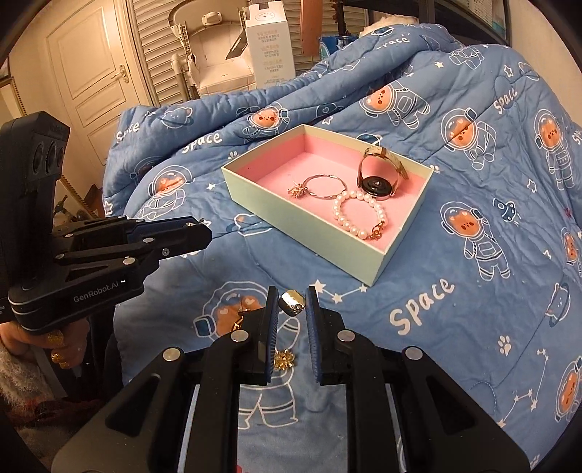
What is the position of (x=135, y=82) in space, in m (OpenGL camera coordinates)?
(-1.345, 1.322, -1.236)

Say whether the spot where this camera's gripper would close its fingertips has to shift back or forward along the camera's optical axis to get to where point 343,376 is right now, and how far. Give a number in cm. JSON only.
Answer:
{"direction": "back", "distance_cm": 6.8}

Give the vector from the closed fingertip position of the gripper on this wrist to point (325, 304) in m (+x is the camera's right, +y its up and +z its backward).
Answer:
(0.028, -0.021, -0.048)

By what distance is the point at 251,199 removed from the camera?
0.775ft

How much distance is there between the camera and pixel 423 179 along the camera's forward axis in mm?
228

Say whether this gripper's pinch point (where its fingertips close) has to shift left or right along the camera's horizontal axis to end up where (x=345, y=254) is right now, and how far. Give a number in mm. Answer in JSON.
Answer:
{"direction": "right", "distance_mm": 43}

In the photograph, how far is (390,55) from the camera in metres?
0.274

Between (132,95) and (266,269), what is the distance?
2171mm

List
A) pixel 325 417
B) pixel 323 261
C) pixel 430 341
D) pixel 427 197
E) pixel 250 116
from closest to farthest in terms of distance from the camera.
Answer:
pixel 325 417
pixel 430 341
pixel 323 261
pixel 427 197
pixel 250 116

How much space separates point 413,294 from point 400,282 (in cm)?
1.7

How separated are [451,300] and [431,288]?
0.024 metres

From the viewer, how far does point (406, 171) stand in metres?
0.239

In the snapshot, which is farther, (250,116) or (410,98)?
(250,116)

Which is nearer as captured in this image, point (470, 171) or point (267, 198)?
point (267, 198)

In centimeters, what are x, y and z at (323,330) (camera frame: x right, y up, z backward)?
(1.3, -3.7, -8.0)

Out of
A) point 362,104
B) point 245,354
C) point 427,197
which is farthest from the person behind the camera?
point 362,104

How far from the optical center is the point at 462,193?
0.800 ft

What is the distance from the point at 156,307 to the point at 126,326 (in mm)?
43

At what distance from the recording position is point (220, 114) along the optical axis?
0.337 m

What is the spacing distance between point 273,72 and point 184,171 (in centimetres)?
42.0

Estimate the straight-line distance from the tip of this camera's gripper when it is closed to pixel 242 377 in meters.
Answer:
0.072

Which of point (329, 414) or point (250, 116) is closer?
point (329, 414)

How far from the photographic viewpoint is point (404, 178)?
228mm

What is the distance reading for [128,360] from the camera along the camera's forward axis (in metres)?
0.141

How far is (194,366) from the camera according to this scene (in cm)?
6.1

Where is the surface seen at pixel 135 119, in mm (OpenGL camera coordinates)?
(-279, 208, -291)

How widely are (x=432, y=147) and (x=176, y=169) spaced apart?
40.4 cm
